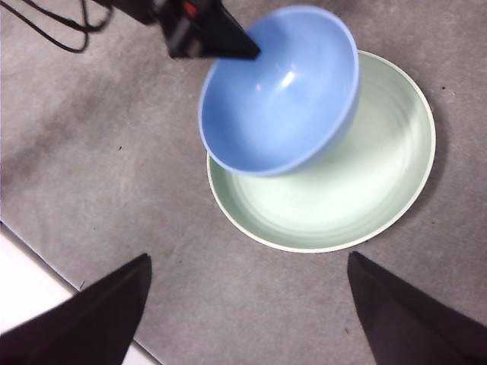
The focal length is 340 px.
Would you say the blue bowl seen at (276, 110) is less than 0.099 m from the gripper's fingertips?
No
The green plate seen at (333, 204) — depth? Round it.
0.30 m
Which direction and how far sideways to align the fingertips with the green plate? Round it.
0.07 m right
